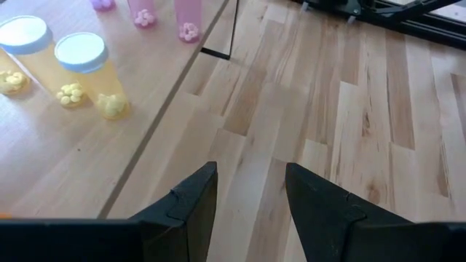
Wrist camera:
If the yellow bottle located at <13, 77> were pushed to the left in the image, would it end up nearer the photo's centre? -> no
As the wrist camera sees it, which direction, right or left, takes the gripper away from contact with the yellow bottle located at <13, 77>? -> right
